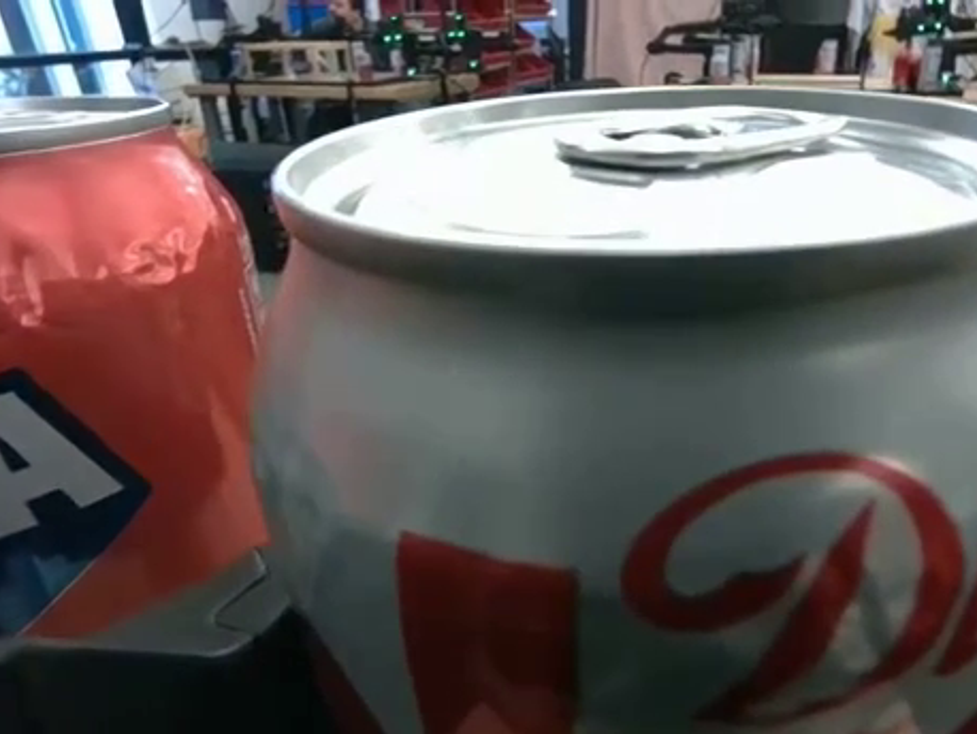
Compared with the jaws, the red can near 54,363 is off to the left.
